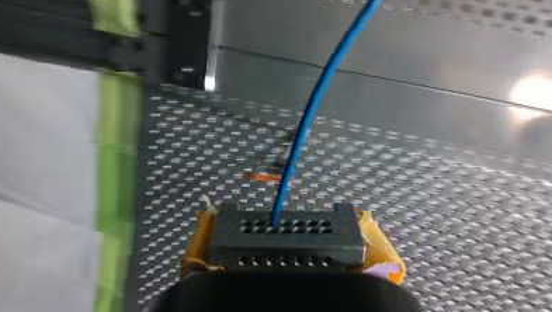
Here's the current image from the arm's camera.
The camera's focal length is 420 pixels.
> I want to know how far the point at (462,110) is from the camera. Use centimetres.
43.4
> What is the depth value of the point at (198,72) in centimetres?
47.5
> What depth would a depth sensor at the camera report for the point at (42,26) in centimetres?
50.7
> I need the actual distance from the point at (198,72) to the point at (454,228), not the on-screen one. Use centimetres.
33.2
